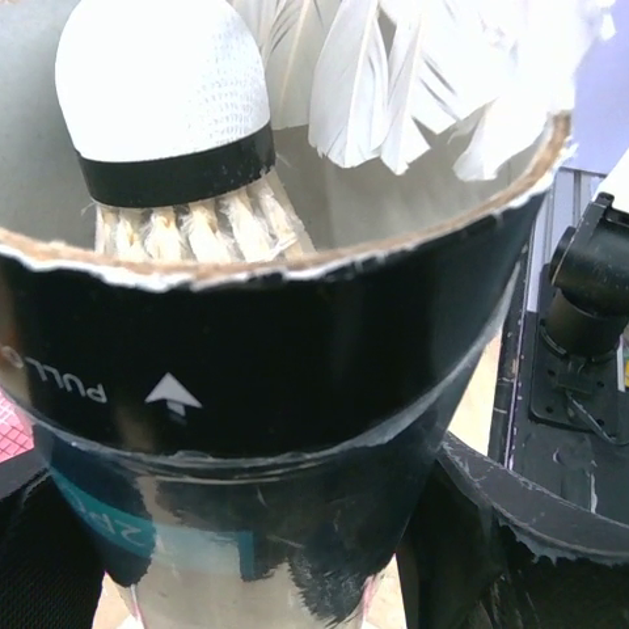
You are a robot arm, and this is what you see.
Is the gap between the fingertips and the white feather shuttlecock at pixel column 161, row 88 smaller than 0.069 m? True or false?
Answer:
false
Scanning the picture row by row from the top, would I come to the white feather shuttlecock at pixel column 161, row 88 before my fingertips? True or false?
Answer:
true
